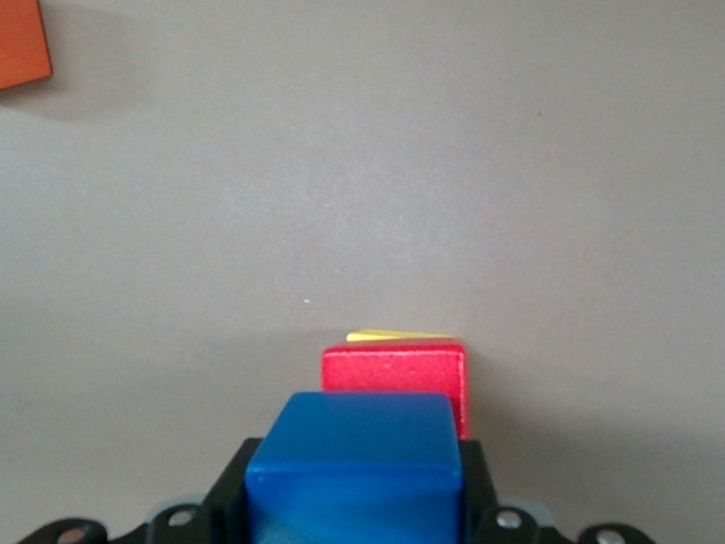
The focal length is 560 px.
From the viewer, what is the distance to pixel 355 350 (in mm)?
200

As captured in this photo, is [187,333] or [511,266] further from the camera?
[187,333]

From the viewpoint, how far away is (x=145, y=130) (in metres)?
0.32

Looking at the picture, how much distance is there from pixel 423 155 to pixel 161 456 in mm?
210

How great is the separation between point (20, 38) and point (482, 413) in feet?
1.02

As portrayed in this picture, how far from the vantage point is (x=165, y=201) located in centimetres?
31.1

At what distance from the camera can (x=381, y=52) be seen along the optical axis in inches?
11.73

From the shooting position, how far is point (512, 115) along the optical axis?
0.937 feet

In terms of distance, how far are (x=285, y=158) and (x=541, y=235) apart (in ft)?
0.46

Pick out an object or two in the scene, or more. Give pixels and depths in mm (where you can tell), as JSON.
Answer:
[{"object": "red block", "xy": [392, 371], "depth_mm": 197}, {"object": "yellow cube", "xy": [397, 334]}, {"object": "blue block", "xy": [358, 473], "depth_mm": 136}]

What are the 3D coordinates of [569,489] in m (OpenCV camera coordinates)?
(0.103, 0.108, 0.271)

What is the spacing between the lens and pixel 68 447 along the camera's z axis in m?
0.31

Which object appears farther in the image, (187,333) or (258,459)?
(187,333)

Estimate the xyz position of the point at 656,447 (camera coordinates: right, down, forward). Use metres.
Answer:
(0.145, 0.087, 0.266)

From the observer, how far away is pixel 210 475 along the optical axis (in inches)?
11.77

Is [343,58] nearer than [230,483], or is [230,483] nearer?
[230,483]

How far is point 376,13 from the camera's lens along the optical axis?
0.30 metres

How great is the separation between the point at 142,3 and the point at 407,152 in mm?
174
